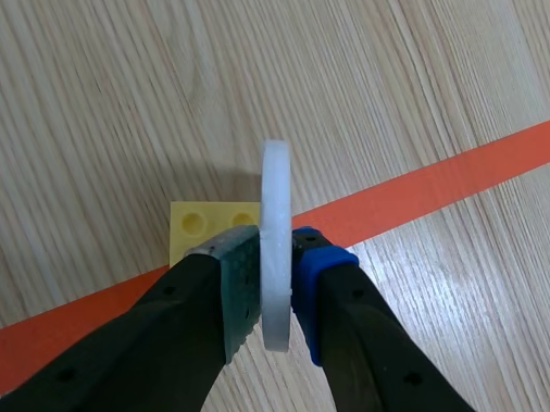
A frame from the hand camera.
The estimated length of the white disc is five centimetres.
